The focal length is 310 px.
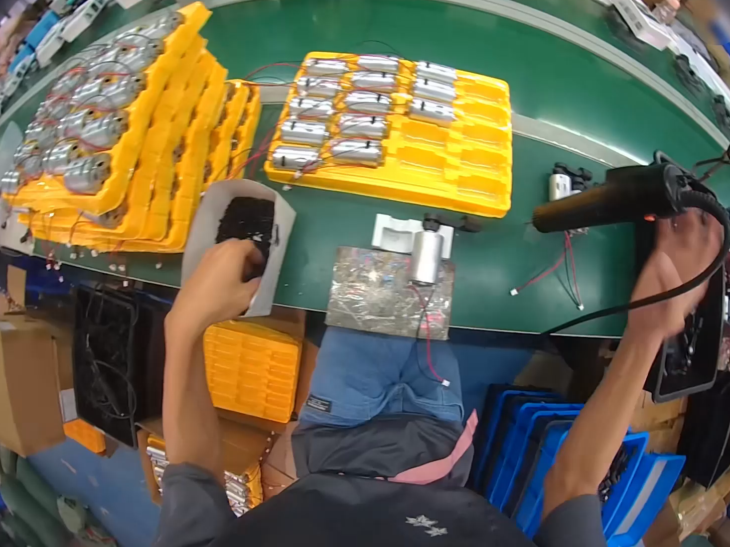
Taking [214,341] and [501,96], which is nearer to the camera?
[501,96]

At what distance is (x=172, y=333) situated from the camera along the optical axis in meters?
0.244

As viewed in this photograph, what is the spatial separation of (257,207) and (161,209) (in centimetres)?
14.4

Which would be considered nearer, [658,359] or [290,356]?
[658,359]

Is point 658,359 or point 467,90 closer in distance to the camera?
point 658,359

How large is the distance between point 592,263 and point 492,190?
0.218 meters

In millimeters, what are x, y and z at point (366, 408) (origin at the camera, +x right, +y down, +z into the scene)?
(0, 206, 433)

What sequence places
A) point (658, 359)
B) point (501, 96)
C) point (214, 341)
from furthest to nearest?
1. point (214, 341)
2. point (501, 96)
3. point (658, 359)

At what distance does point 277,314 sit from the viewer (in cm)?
90.1

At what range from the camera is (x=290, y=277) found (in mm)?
383

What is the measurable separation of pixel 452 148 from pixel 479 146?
0.128 feet

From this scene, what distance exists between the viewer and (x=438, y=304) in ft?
1.197

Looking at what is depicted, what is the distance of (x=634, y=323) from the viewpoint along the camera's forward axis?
20.7cm

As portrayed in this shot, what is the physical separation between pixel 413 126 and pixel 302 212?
189 mm

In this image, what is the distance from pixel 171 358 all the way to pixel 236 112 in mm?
326

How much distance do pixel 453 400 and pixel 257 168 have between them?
0.467m

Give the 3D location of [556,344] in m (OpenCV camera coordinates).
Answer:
(0.787, 0.296, 1.059)

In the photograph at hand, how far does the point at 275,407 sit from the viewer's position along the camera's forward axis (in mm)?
778

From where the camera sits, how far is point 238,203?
373 millimetres

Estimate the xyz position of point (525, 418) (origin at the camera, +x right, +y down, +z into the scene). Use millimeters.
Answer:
(460, 423, 725)

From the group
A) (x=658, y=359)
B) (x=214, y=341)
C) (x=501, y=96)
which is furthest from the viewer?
(x=214, y=341)

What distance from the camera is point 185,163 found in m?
0.279

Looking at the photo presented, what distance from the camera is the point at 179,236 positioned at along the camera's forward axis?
0.291 meters
